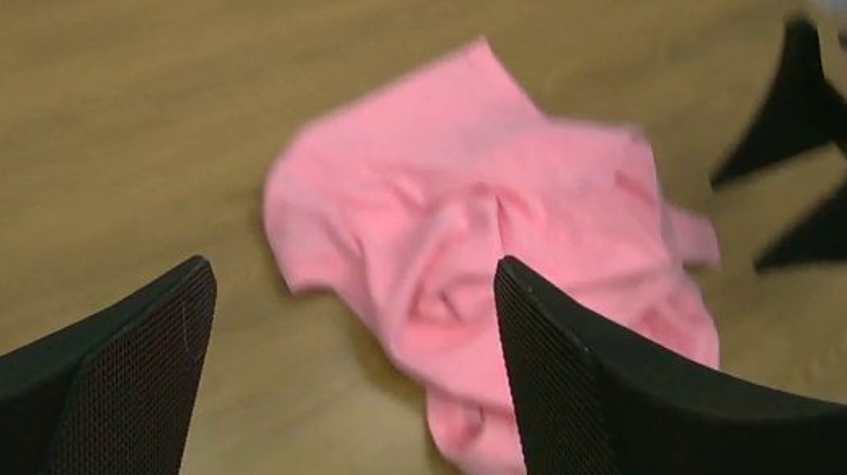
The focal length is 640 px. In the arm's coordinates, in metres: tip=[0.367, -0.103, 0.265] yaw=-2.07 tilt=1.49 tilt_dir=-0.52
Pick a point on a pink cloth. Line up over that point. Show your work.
Pink cloth: pixel (397, 199)
Spot straight below the gripper: (285, 468)
Gap right in the image ~ 0.064 m
Gap up in the image ~ 0.174 m
Image right, in the arm's axes = (cos(yaw), sin(yaw)) = (cos(-2.07), sin(-2.07)) = (-0.479, -0.878)
Image up, in the arm's axes = (-sin(yaw), cos(yaw)) = (0.878, -0.479)
Move = gap right * image right + gap up * image up = 0.064 * (-0.479, -0.878) + 0.174 * (0.878, -0.479) = (0.122, -0.140) m
Target = tip + move = (0.367, -0.103) + (0.122, -0.140) = (0.489, -0.243) m
Distance to move = sqrt(0.122**2 + (-0.140)**2) = 0.186 m
Lined up before the move (within 0.02 m)? 0.186 >= 0.02, so no
